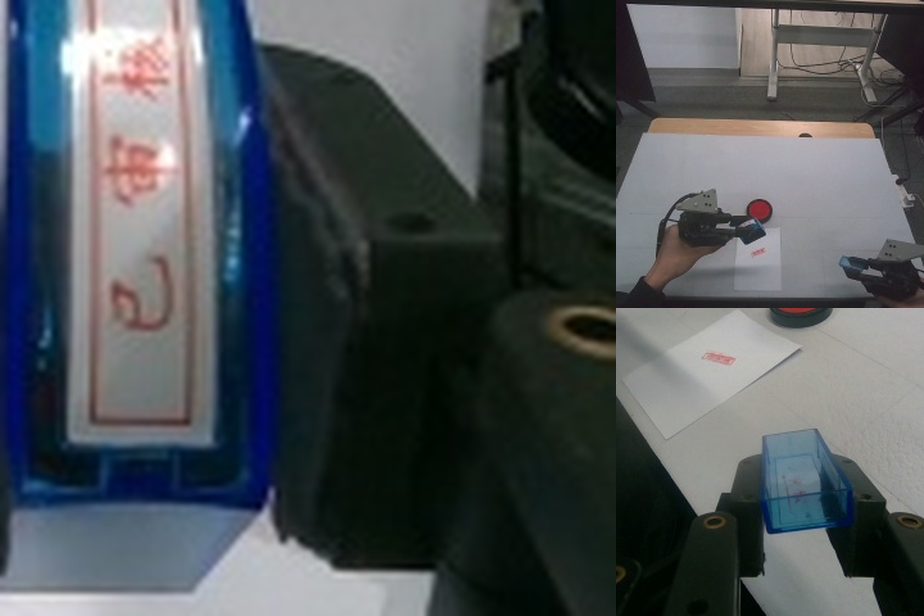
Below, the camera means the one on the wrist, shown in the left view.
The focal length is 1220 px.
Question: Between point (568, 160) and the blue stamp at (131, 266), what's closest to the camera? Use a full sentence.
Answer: Of point (568, 160) and the blue stamp at (131, 266), the one in front from the camera's view is the blue stamp at (131, 266).

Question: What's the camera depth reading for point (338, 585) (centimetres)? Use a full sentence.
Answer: The estimated depth of point (338, 585) from the camera is 27.0 centimeters.

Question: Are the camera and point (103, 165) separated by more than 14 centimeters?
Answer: No.

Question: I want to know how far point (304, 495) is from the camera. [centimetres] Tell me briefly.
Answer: Along the camera's viewing axis, point (304, 495) is 9.8 centimeters out.

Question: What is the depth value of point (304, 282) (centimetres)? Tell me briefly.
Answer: Point (304, 282) appears at a camera distance of 9.7 centimeters.

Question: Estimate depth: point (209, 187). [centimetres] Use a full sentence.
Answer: From the viewpoint of this photo, point (209, 187) is 10.2 centimeters away.

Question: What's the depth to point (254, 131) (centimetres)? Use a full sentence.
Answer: From the viewpoint of this photo, point (254, 131) is 10.5 centimeters away.

